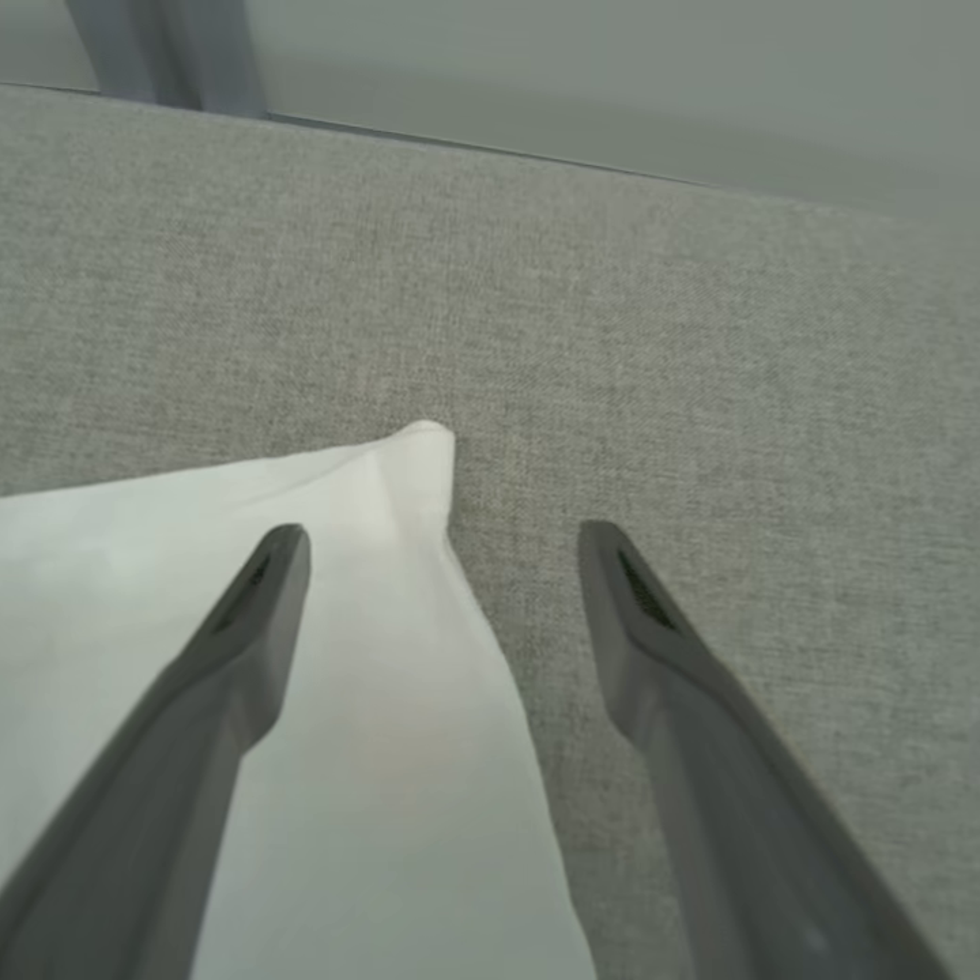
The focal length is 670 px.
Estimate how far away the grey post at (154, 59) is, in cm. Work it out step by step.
True size ≈ 11.4 cm
Edge pixels: (90, 59), (256, 59)
Size in the image = 256 - 90 = 166 px
Depth = focal length * true size / size in the image = 670 * 11.4 / 166 = 46.0 cm
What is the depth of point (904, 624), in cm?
13.4
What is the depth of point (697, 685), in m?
0.077
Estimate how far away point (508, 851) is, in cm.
11.5
